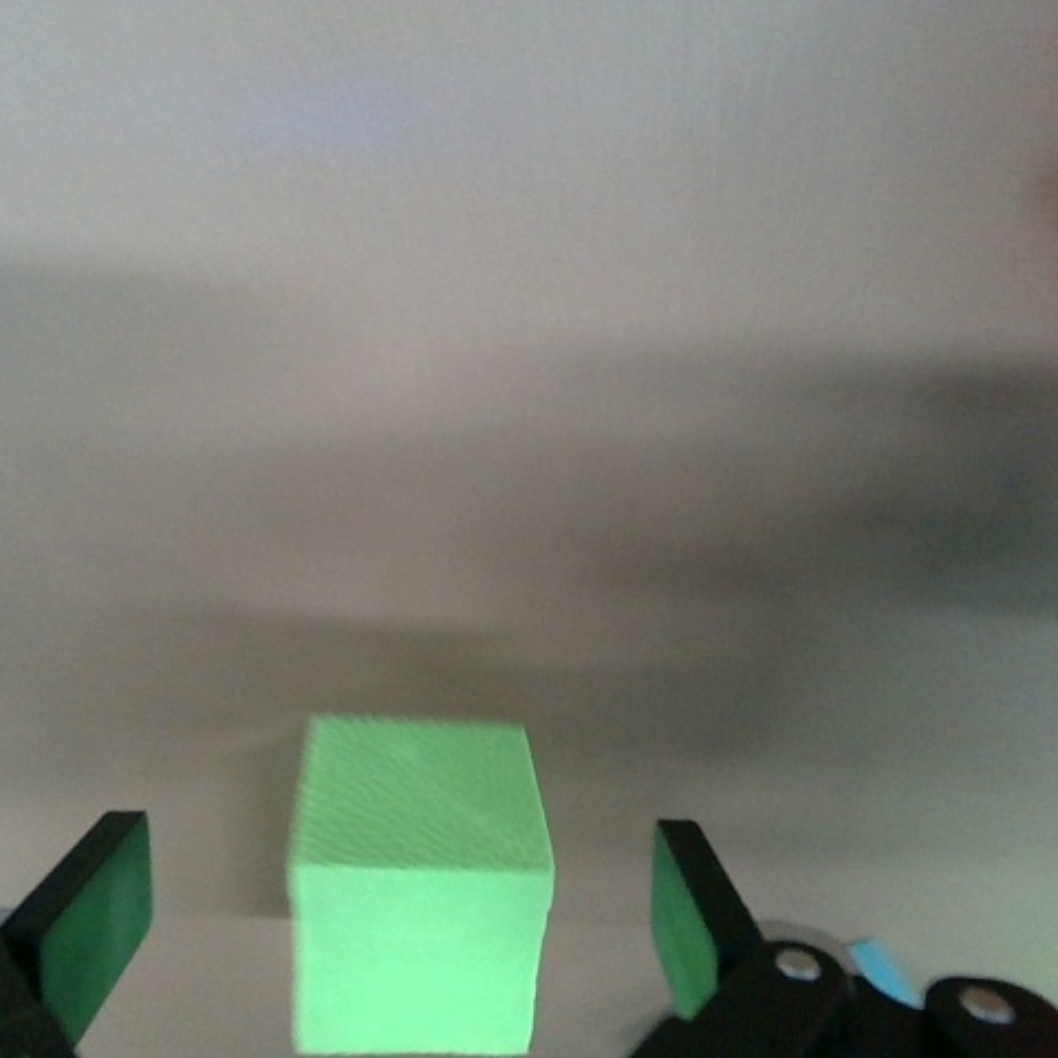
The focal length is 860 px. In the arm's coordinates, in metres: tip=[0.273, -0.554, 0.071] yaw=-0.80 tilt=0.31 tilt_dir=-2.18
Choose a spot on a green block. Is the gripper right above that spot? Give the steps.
Green block: pixel (419, 909)
Spot straight below the gripper: (402, 822)
Offset right in the image ≈ 0.003 m
Offset up in the image ≈ -0.014 m
Image right, in the arm's axes = (cos(yaw), sin(yaw)) = (cos(-0.80), sin(-0.80)) = (0.697, -0.717)
Image up, in the arm's axes = (-sin(yaw), cos(yaw)) = (0.717, 0.697)
Move = offset right × image right + offset up × image up = 0.003 × (0.697, -0.717) + (-0.014) × (0.717, 0.697) = (-0.008, -0.012) m
Target = tip + move = (0.273, -0.554) + (-0.008, -0.012) = (0.265, -0.566) m
Distance to move = √((-0.008)² + (-0.012)²) = 0.014 m
Lined up (within 0.02 m)? 0.014 < 0.02, so yes
